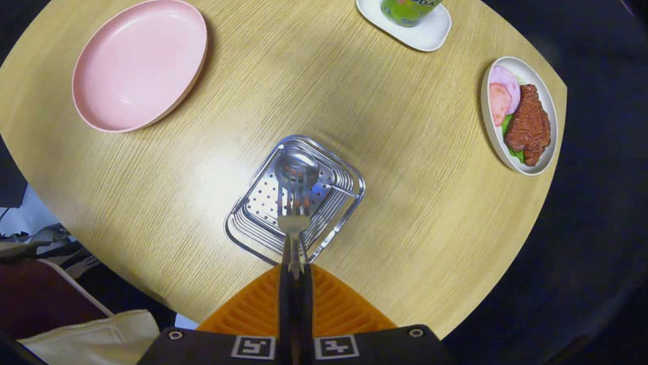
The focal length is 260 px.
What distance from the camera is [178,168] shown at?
0.246 meters

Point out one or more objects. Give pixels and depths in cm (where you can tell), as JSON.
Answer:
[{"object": "light wooden table", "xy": [290, 64], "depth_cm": 25.6}, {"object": "round pink plate", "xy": [139, 64], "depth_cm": 22.2}, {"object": "small white tray", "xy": [429, 32], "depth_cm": 26.8}, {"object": "square silver wire cutlery holder", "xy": [258, 227]}, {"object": "silver metal fork", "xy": [294, 215]}, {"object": "shiny metal spoon", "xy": [296, 168]}]

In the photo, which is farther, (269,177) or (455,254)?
(455,254)

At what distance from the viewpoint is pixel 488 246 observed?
0.304 m

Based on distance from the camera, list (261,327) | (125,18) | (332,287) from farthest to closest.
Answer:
(125,18)
(332,287)
(261,327)

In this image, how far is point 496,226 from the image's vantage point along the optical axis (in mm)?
304

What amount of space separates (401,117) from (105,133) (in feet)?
1.163

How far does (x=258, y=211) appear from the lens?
0.259 metres

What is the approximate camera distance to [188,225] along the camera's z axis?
0.251 metres

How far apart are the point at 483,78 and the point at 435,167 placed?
173 millimetres

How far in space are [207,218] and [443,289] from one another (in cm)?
31.2

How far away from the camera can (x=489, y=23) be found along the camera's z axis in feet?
0.946

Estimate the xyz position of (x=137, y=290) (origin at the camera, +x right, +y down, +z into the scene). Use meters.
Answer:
(-0.255, 0.186, 0.269)

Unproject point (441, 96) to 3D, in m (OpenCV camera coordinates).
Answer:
(0.148, -0.117, 0.282)

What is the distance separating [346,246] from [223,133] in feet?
0.623

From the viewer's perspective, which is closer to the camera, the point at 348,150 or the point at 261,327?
the point at 261,327

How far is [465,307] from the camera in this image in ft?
1.015

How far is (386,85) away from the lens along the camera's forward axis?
0.892 ft
